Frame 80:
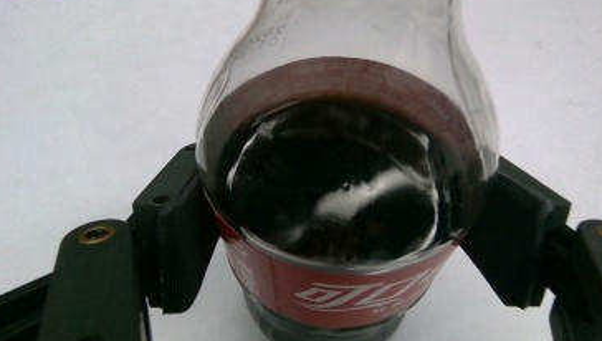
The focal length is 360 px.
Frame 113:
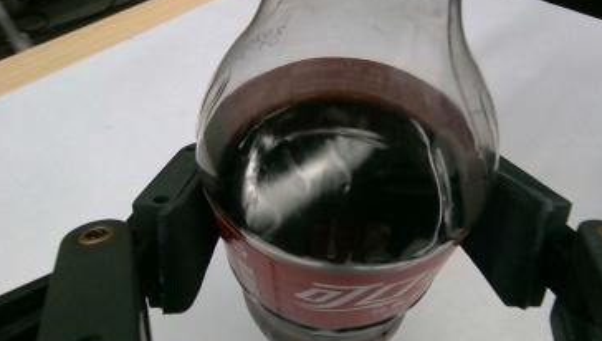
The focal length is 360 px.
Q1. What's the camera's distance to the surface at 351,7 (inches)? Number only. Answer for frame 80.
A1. 2.4

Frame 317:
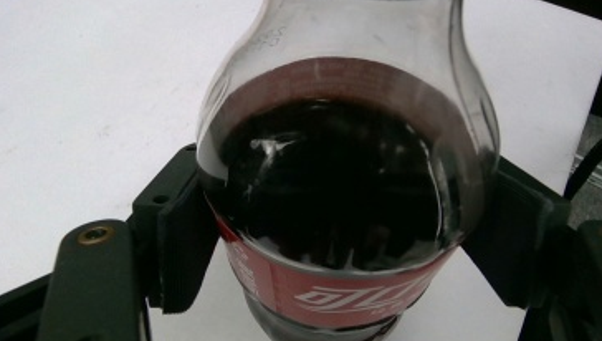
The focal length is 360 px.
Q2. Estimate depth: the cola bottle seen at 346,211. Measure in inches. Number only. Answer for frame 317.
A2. 2.6

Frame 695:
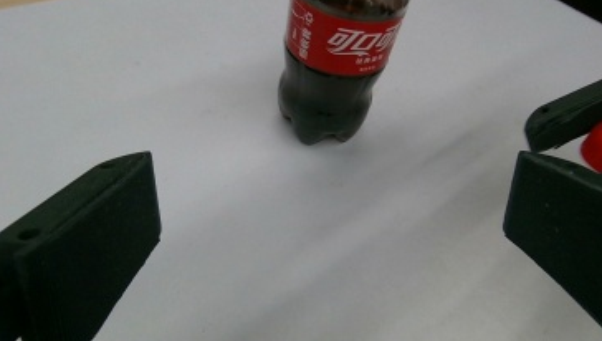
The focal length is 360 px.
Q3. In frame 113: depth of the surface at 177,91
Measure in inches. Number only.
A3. 13.2

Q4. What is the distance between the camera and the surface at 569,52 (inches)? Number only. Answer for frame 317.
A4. 12.3

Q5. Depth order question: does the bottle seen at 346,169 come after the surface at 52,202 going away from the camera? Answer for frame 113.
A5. no

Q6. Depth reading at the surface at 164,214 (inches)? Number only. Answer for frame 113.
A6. 2.9

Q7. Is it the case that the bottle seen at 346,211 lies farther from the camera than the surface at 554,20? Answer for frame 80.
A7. no

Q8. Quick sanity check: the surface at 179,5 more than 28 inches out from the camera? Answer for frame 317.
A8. no

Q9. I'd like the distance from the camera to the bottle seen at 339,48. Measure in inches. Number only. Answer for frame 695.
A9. 7.0

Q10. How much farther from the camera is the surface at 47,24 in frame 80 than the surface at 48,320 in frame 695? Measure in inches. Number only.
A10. 8.3

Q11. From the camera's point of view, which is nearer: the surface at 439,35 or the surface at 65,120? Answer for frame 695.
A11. surface at 65,120

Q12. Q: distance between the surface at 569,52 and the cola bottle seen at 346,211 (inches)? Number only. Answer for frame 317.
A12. 14.0

